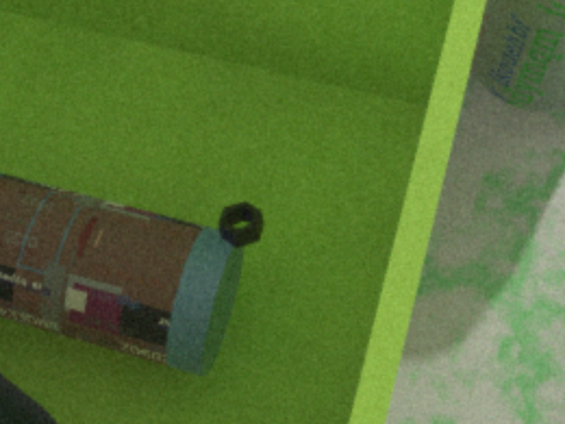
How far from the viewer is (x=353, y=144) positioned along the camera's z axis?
0.496m

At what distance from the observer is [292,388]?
46.0 centimetres

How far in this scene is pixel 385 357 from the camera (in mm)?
244

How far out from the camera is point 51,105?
50.7 centimetres

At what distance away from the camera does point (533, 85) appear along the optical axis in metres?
0.474

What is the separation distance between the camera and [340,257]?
479 mm

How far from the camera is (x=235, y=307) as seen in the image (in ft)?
1.548

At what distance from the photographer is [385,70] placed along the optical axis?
0.479 meters
